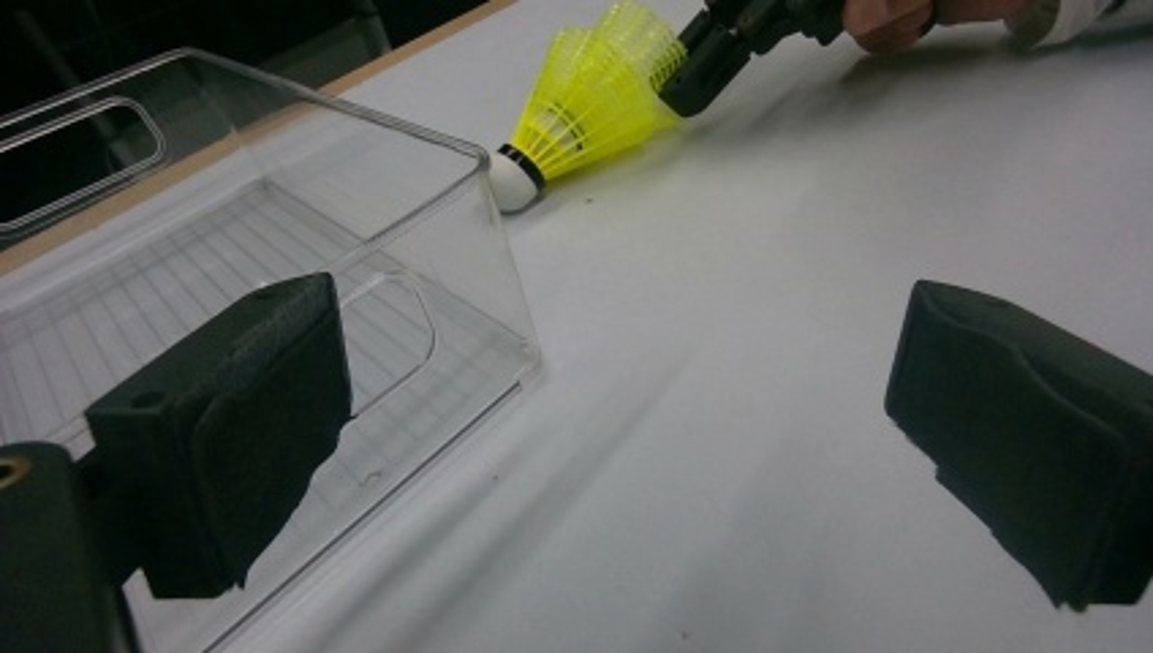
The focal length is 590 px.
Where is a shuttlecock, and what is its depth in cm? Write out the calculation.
Pixel: (594, 112)
Endpoints: (513, 135), (679, 43)
Span in pixels = √((679 - 513)² + (135 - 43)²) = 190 px
Real span ≈ 8.9 cm
Distance = focal length × real span / span in pixels = 590 × 8.9 / 190 = 27.6 cm
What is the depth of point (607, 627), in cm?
14.1
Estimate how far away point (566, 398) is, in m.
0.19
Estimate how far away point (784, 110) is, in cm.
30.9
